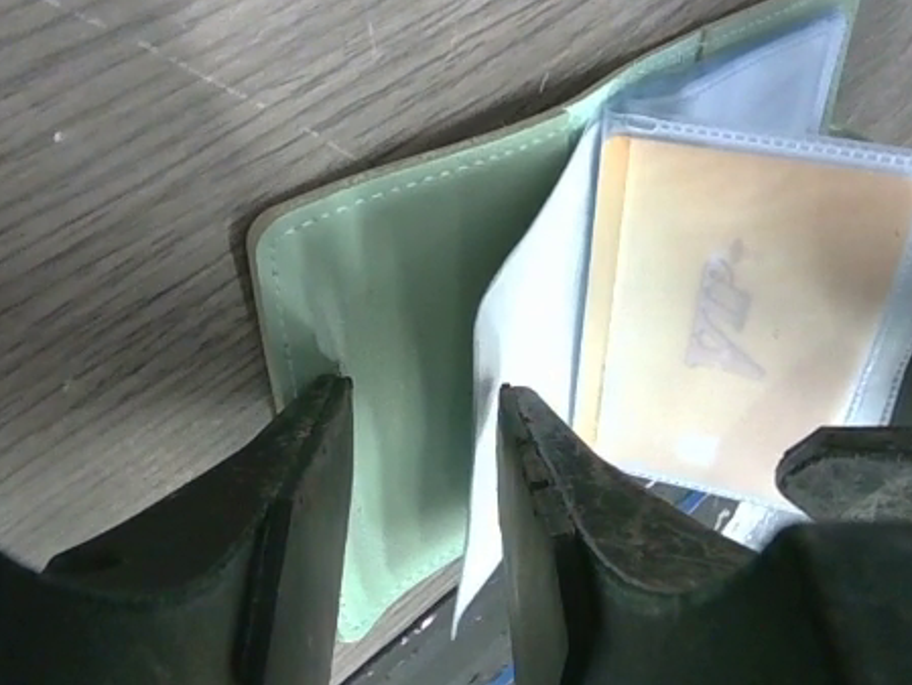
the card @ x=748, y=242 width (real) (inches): 2.2
